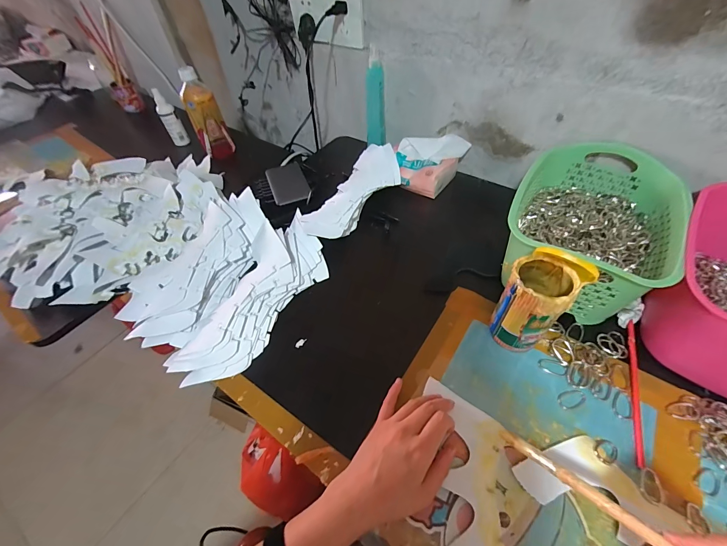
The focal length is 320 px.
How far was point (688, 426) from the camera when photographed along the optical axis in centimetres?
35.9

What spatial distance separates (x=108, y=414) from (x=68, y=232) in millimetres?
932

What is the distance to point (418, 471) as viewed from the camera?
0.989 ft

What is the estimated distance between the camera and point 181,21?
779mm

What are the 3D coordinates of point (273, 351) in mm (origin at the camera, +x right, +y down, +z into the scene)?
(-125, 109, 446)

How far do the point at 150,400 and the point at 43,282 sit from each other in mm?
823

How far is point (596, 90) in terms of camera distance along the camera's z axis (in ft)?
1.547

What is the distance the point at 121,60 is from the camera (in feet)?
2.998

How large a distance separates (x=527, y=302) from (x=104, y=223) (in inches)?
26.27

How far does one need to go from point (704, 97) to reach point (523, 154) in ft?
0.742

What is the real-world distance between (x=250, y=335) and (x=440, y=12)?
1.921 ft

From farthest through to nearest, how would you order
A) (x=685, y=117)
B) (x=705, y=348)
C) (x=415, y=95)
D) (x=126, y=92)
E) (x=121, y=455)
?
1. (x=121, y=455)
2. (x=126, y=92)
3. (x=415, y=95)
4. (x=685, y=117)
5. (x=705, y=348)

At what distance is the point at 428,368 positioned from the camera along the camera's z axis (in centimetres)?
41.4

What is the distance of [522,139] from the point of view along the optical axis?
571 mm

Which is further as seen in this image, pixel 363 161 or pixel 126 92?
pixel 126 92

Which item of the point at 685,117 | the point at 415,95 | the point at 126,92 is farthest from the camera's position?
the point at 126,92

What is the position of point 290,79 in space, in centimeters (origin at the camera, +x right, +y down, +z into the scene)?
(-18.0, -47.7, 79.0)

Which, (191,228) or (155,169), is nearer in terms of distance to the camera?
(191,228)

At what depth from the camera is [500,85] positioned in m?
0.536

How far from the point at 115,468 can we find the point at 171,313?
3.275ft

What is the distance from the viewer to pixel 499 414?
374mm

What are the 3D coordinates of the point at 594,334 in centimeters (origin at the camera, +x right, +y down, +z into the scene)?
(31.1, 8.2, 43.1)

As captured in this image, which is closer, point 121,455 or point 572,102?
point 572,102
